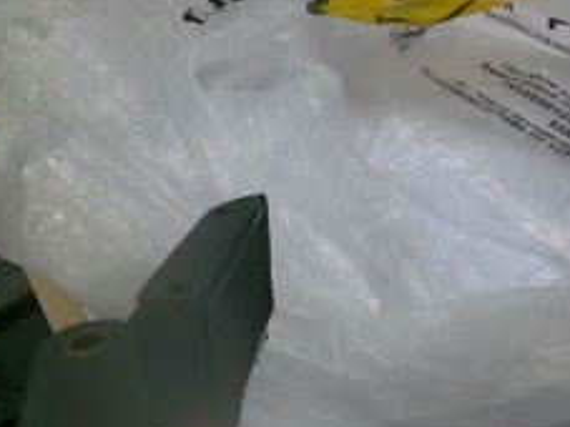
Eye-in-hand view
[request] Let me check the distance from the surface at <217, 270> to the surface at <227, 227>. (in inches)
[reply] 0.6 inches
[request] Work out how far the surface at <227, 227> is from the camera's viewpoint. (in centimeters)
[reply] 9.3 centimeters
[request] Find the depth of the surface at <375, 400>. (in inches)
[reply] 6.1 inches
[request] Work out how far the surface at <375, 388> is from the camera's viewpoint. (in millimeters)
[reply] 154 millimeters
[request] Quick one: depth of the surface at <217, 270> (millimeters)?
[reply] 80 millimeters
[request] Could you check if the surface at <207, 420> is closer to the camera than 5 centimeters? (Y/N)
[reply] N
